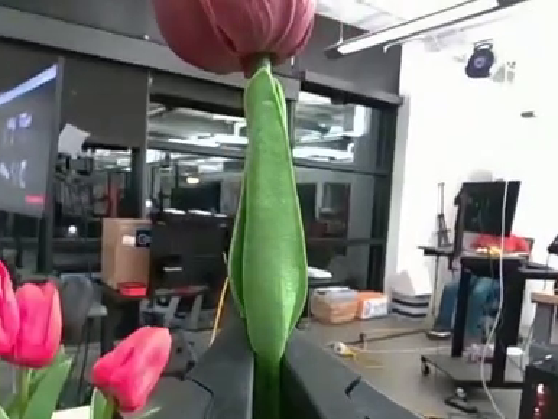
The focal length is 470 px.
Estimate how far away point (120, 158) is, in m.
3.65
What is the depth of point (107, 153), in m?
3.60
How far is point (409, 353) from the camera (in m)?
4.11
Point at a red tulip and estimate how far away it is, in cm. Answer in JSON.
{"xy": [130, 367], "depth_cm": 22.7}
